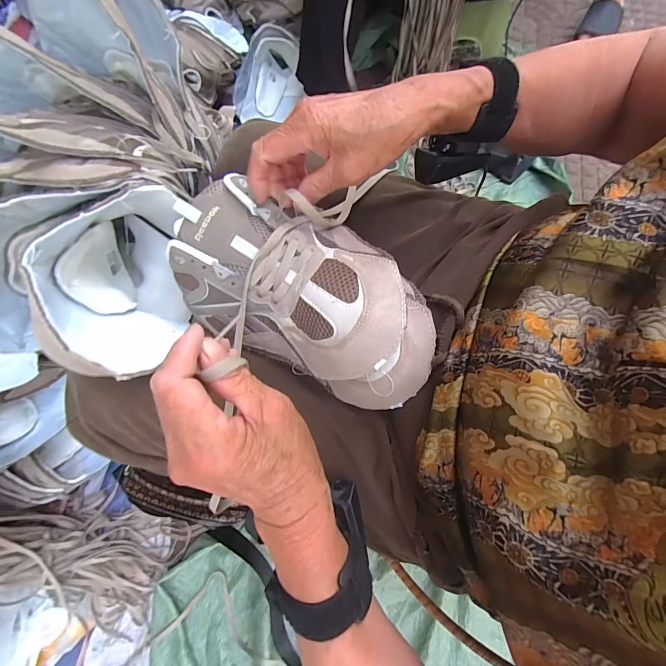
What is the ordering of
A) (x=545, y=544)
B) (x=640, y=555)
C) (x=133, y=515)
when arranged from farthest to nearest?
(x=133, y=515), (x=545, y=544), (x=640, y=555)

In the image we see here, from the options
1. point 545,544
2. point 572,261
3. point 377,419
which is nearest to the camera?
point 545,544

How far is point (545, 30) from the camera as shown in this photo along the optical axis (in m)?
1.10

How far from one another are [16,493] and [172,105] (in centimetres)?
66.2

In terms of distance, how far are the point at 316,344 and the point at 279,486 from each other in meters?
0.12

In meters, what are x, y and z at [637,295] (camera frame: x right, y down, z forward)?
(0.163, -0.020, 0.190)

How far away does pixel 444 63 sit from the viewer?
0.92 m

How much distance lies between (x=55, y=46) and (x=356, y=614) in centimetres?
56.4

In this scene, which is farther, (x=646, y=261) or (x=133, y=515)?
(x=133, y=515)

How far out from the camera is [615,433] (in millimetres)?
170

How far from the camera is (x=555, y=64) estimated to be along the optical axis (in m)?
0.27

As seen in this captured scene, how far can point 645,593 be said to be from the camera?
131 mm

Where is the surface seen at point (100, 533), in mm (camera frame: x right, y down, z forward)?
(-422, 363, 646)

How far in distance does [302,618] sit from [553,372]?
0.20 meters

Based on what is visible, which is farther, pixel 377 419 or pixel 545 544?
pixel 377 419

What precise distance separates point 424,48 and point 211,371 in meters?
1.04

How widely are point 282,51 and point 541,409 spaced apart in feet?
3.65

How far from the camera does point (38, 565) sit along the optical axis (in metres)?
0.58

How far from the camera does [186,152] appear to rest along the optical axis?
1.240ft

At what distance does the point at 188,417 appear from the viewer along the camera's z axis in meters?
0.17

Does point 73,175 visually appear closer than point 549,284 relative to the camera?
No

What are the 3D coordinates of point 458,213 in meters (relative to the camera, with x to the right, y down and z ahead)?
(0.136, -0.129, 0.385)

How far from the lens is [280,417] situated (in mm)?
201
